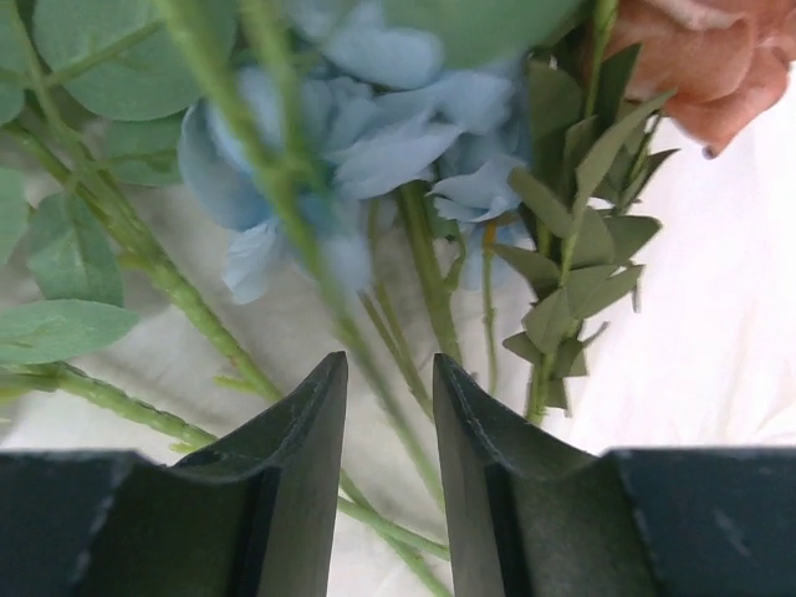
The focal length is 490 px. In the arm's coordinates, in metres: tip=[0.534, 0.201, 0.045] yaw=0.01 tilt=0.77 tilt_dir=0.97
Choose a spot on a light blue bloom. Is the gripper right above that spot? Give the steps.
Light blue bloom: pixel (374, 143)
Going straight down, the gripper lands at: (358, 345)
Error right in the picture ~ -0.015 m (measured in the arm's xy plane; from this camera angle, the point appears right of the landing spot)
Error up in the picture ~ 0.064 m
Picture right, in the arm's axes = (cos(yaw), sin(yaw)) = (cos(0.01), sin(0.01)) = (1.000, 0.010)
Picture up, in the arm's axes = (-sin(yaw), cos(yaw)) = (-0.010, 1.000)
Move = error right * picture right + error up * picture up = -0.015 * (1.000, 0.010) + 0.064 * (-0.010, 1.000) = (-0.016, 0.064) m
Goal = tip + move = (0.534, 0.201) + (-0.016, 0.064) = (0.518, 0.265) m
Length of the move = sqrt((-0.016)**2 + 0.064**2) = 0.066 m
Lined up (within 0.02 m)? 0.066 >= 0.02, so no
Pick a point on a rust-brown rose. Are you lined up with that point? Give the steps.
Rust-brown rose: pixel (725, 52)
Going straight down, the gripper lands at: (358, 345)
Error right in the picture ~ 0.067 m
Error up in the picture ~ 0.086 m
Picture right, in the arm's axes = (cos(yaw), sin(yaw)) = (cos(0.01), sin(0.01)) = (1.000, 0.010)
Picture up, in the arm's axes = (-sin(yaw), cos(yaw)) = (-0.010, 1.000)
Move = error right * picture right + error up * picture up = 0.067 * (1.000, 0.010) + 0.086 * (-0.010, 1.000) = (0.066, 0.087) m
Goal = tip + move = (0.534, 0.201) + (0.066, 0.087) = (0.600, 0.288) m
Length of the move = sqrt(0.066**2 + 0.087**2) = 0.109 m
Lined up (within 0.02 m)? 0.109 >= 0.02, so no
